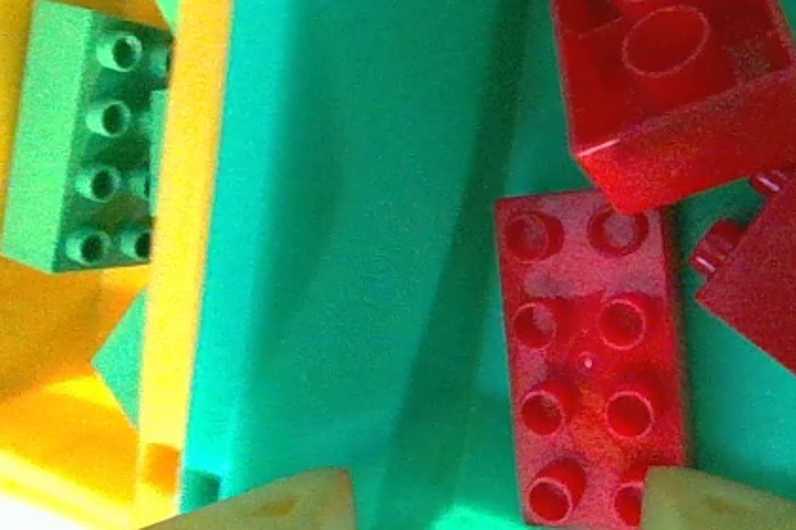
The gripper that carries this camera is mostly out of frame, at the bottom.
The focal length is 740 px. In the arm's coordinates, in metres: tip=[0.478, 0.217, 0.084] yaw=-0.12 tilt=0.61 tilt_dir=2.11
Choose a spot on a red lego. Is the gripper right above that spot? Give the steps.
Red lego: pixel (590, 294)
Going straight down, the gripper lands at: (591, 425)
Error right in the image ≈ 0.000 m
Error up in the image ≈ 0.023 m
Image right, in the arm's axes = (cos(yaw), sin(yaw)) = (cos(-0.12), sin(-0.12)) = (0.993, -0.120)
Image up, in the arm's axes = (-sin(yaw), cos(yaw)) = (0.120, 0.993)
Move = error right · image right + error up · image up = 0.000 · (0.993, -0.120) + 0.023 · (0.120, 0.993) = (0.003, 0.023) m
Goal = tip + move = (0.478, 0.217) + (0.003, 0.023) = (0.481, 0.240) m
Distance to move = √(0.003² + 0.023²) = 0.023 m
Lined up (within 0.02 m)? 0.023 ≥ 0.02, so no
